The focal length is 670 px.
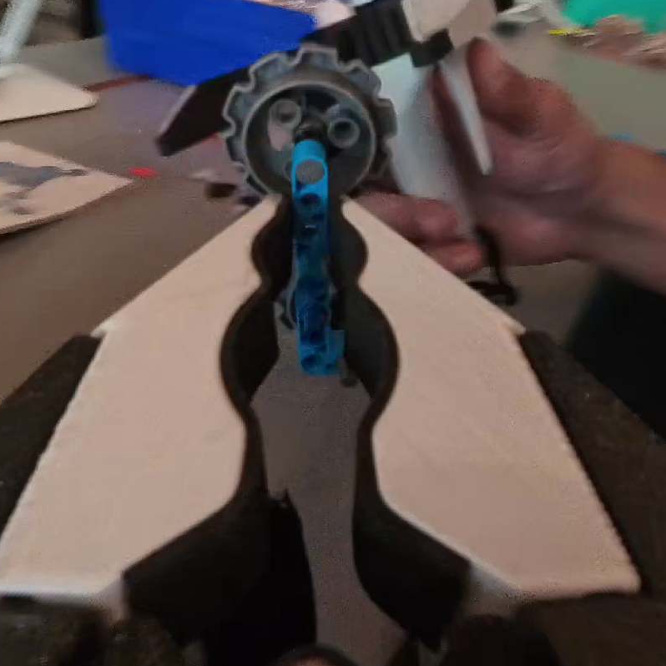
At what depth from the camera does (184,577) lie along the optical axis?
0.069 m

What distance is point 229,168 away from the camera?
51.8 cm

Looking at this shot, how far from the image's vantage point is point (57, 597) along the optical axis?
0.065 m

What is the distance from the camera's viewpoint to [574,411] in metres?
0.084

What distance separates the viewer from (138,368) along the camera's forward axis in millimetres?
89

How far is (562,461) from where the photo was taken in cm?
7.8
